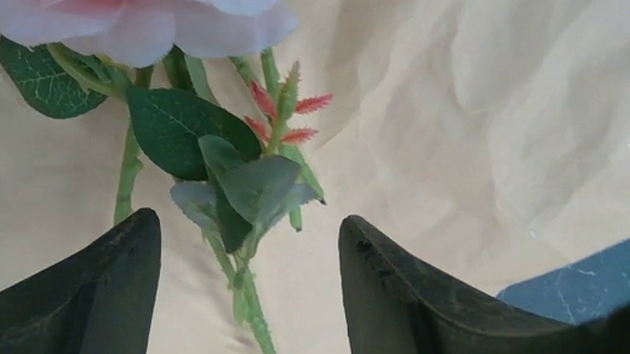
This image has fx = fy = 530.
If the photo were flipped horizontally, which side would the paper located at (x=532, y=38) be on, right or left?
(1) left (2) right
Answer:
1
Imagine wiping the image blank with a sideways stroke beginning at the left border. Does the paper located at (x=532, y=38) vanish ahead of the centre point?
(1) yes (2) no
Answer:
2
